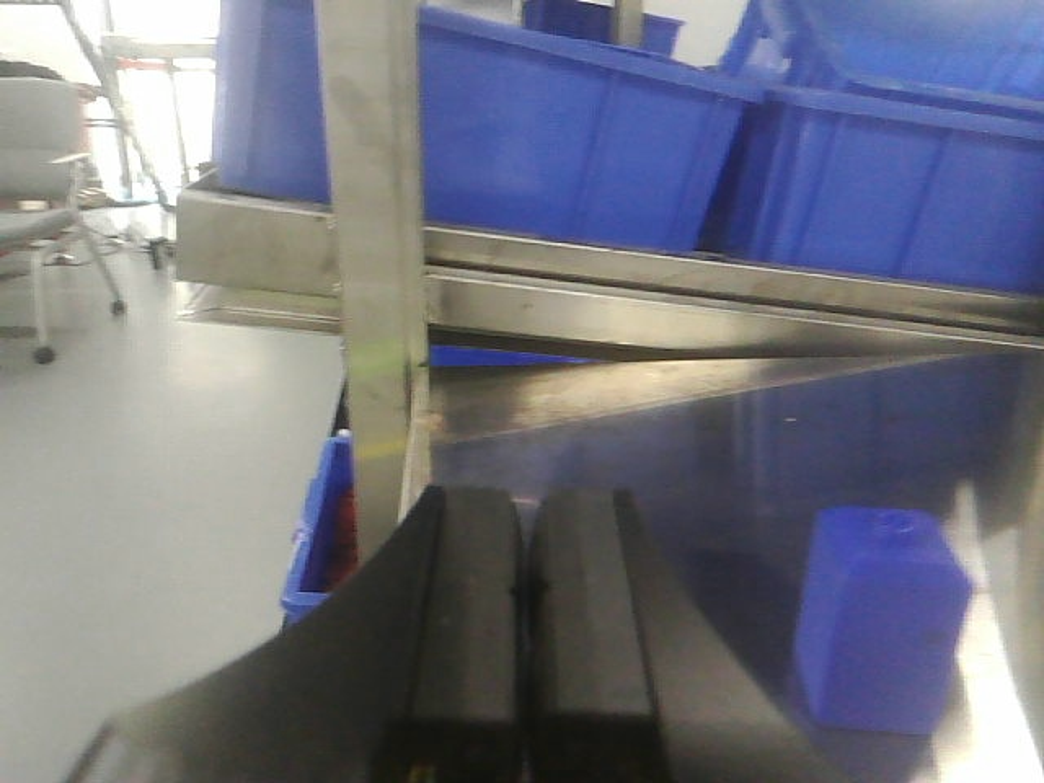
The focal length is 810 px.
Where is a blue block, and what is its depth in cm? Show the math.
Position in the image: (886, 596)
Opposite edges: (864, 728), (900, 510)
Span in the image = sqrt((900 - 864)^2 + (728 - 510)^2) = 221 px
True span ≈ 8.1 cm
Distance = focal length * true span / span in the image = 810 * 8.1 / 221 = 29.7 cm
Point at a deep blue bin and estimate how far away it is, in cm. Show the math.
Position in the image: (853, 183)
Opposite edges: (880, 274), (901, 103)
Span in the image = sqrt((901 - 880)^2 + (274 - 103)^2) = 172 px
True span ≈ 14.7 cm
Distance = focal length * true span / span in the image = 810 * 14.7 / 172 = 69.2 cm
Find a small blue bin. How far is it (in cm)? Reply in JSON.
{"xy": [302, 594], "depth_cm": 91.5}
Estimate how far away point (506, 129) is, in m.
0.69
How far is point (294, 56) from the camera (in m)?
0.62
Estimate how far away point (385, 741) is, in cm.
6.4
